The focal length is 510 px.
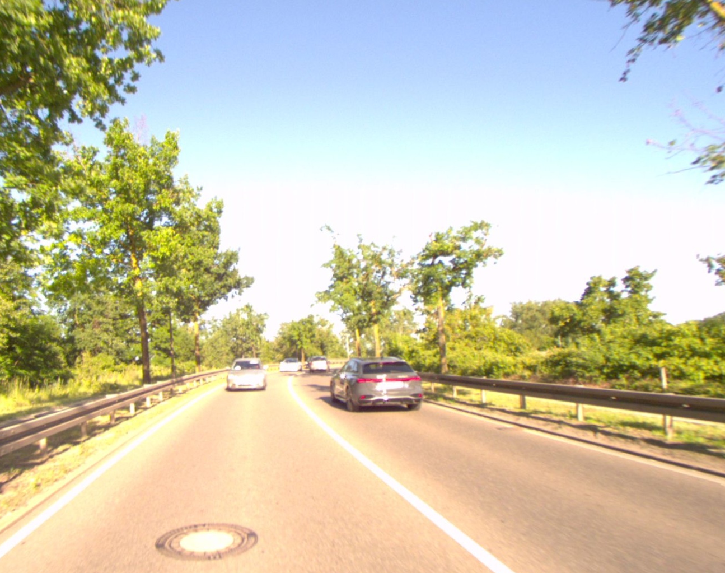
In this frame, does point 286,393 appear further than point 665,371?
Yes

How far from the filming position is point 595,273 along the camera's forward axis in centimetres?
2861

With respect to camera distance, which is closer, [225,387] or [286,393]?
[286,393]

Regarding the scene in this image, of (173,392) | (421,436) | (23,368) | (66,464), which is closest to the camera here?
(66,464)

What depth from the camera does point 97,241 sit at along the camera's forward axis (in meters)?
15.1

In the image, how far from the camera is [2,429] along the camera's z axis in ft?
35.4

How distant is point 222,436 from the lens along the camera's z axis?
9822 millimetres

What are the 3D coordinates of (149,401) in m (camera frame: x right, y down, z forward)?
(-6.56, 3.45, 14.38)

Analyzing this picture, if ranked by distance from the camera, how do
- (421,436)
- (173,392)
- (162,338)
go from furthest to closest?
1. (162,338)
2. (173,392)
3. (421,436)

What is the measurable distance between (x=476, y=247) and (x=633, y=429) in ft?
32.3

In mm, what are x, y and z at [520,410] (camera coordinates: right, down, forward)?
(3525, 2988, 13094)

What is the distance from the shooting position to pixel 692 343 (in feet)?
49.1

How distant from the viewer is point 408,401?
448 inches

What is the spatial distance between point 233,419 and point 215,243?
60.2ft

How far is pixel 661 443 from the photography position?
28.7 ft

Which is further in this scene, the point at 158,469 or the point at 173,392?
the point at 173,392

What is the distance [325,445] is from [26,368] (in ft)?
74.8

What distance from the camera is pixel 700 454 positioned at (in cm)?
775

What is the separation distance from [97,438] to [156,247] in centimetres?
1016

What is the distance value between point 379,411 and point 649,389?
286 inches

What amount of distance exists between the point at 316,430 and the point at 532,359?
43.8 feet

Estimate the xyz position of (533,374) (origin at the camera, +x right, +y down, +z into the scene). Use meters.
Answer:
(5.72, 3.24, 19.96)

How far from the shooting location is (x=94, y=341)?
133 ft
